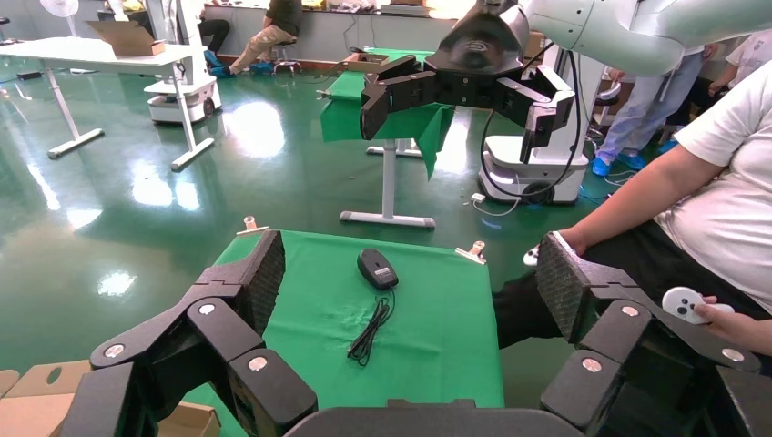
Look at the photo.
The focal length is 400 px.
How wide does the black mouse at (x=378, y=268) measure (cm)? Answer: ~6.3 centimetres
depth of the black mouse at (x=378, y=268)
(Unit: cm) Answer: ~83.1 centimetres
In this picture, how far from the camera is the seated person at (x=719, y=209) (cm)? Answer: ~59.1 centimetres
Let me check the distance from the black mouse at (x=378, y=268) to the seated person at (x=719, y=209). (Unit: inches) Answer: ~23.0 inches
